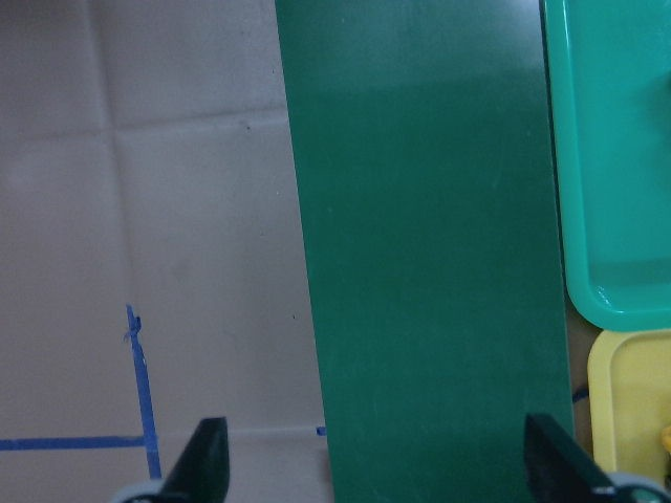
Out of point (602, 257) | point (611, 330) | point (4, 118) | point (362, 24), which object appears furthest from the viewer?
point (4, 118)

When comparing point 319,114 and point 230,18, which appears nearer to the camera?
point 319,114

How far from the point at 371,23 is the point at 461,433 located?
249 millimetres

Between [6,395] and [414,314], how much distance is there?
35.7 centimetres

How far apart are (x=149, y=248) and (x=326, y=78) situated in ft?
0.66

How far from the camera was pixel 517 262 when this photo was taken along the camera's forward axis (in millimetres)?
283

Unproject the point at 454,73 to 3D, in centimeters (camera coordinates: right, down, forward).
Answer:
(6.4, -9.9, 27.5)

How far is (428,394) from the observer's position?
295mm

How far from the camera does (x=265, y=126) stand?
0.36 meters

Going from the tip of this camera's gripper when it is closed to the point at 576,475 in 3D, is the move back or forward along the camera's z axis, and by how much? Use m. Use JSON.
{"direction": "back", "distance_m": 0.046}

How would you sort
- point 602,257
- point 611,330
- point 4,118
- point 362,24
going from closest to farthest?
point 362,24 < point 611,330 < point 602,257 < point 4,118

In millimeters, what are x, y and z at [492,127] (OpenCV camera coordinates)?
(86, -69, 277)

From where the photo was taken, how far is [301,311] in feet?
1.22

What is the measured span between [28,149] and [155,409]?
9.12 inches

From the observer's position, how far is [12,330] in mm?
401

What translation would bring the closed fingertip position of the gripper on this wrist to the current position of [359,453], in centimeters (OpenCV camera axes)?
(0.0, 6.8, 14.2)

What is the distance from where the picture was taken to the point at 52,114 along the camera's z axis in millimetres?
379

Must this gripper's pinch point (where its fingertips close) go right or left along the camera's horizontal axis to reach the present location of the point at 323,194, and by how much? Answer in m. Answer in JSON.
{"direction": "left", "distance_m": 0.022}

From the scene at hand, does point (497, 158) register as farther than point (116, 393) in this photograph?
No

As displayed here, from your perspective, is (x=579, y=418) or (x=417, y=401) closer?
(x=417, y=401)

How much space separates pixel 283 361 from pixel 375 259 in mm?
136

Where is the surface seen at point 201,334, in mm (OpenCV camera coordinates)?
(-110, 68, 383)

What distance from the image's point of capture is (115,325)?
1.279 feet

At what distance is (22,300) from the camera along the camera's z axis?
0.40 m

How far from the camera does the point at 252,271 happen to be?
0.37 metres

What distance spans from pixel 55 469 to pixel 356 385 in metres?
0.29

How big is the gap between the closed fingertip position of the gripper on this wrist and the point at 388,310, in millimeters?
136
